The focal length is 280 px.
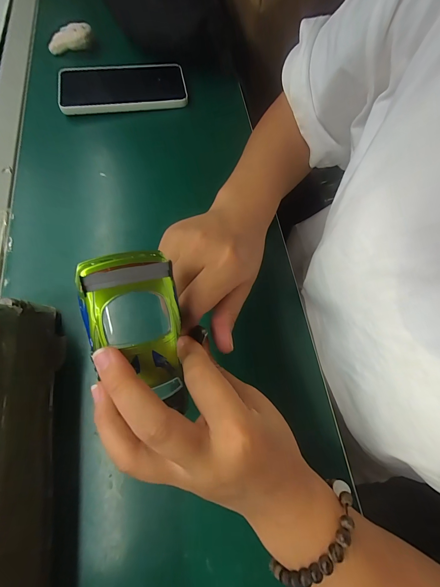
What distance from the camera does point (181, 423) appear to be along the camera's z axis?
0.133m

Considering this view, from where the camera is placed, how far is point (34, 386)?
0.224 metres

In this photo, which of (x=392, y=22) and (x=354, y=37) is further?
(x=354, y=37)

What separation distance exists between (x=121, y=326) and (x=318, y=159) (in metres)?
0.256

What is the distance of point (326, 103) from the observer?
232 millimetres

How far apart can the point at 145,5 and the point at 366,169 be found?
0.539 metres

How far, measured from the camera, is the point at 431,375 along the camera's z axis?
159mm

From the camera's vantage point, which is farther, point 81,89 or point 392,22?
point 81,89

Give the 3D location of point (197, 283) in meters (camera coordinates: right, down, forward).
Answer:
(-0.015, -0.007, 0.177)

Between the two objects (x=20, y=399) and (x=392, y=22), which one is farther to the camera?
(x=20, y=399)

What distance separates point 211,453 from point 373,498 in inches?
16.01

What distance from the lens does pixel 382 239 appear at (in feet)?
0.567

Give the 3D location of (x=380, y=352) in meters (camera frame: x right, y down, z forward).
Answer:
(0.108, 0.040, 0.186)

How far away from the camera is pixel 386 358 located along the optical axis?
18.2 centimetres

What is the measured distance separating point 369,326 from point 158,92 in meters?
0.442

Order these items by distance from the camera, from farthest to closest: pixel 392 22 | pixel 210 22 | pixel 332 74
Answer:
1. pixel 210 22
2. pixel 332 74
3. pixel 392 22

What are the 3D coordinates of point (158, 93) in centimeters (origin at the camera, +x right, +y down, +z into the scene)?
(-9.3, -30.4, 42.0)

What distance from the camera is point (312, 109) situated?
0.242m

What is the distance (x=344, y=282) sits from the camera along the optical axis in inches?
8.04

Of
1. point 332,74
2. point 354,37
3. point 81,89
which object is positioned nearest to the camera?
point 354,37

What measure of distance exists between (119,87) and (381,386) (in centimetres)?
49.1

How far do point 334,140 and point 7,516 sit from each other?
38.6 cm

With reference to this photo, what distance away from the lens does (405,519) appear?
1.221 ft
